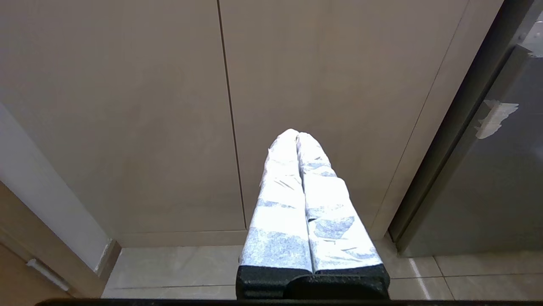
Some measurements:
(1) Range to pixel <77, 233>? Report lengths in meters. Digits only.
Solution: 0.87
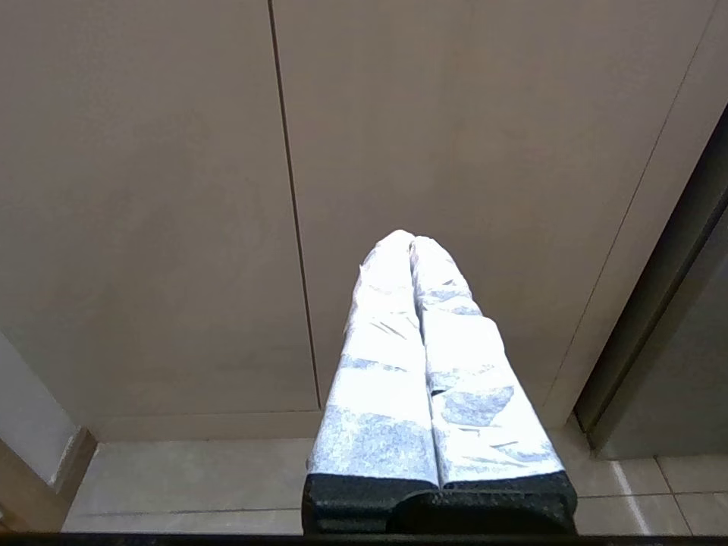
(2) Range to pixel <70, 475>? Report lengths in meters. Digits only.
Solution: 1.01
